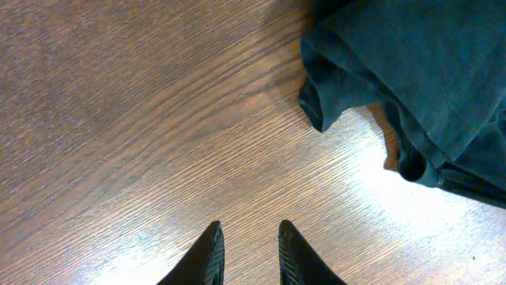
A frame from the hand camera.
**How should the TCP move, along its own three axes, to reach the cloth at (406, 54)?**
0.090 m to the right, 0.053 m up, 0.086 m forward

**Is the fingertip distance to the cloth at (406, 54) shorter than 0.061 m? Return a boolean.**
false

